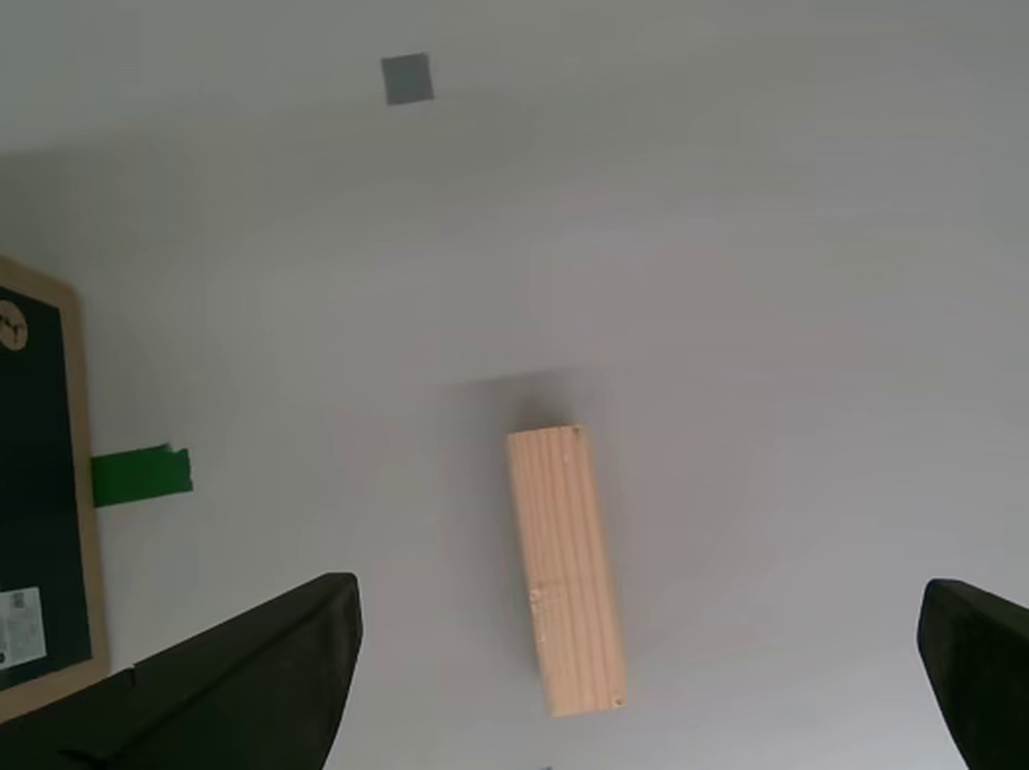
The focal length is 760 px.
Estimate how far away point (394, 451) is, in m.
0.389
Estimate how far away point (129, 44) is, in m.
0.398
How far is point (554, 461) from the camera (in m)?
0.328
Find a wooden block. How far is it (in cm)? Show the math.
Pixel: (552, 461)
Endpoints: (547, 428), (589, 712)
Span in the image = √((589 - 547)² + (712 - 428)²) = 287 px
Actual span ≈ 12.3 cm
Distance from the camera = focal length × actual span / span in the image = 760 × 12.3 / 287 = 32.6 cm
